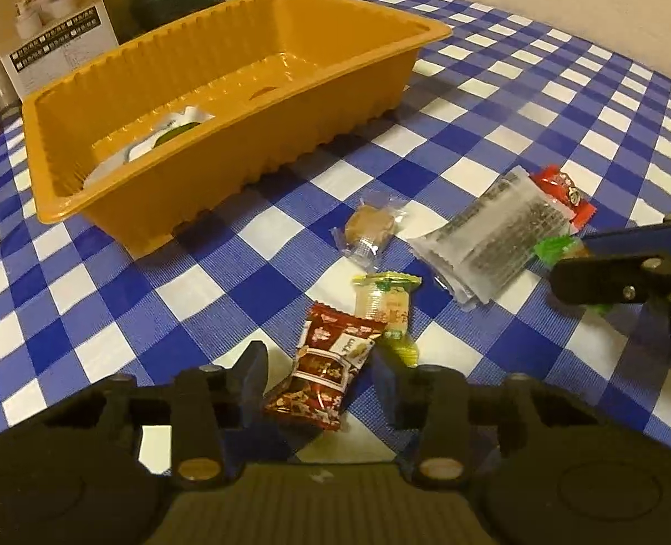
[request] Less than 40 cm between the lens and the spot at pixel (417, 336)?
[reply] Yes.
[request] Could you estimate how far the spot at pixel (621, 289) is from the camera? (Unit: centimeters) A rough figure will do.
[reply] Around 12 cm.
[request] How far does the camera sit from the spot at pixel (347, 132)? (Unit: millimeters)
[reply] Around 274 mm.
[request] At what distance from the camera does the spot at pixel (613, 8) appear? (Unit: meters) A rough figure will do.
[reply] Around 0.33 m.
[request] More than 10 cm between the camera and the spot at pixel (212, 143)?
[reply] Yes.
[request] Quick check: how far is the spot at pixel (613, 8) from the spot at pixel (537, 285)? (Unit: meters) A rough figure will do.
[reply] Around 0.42 m.
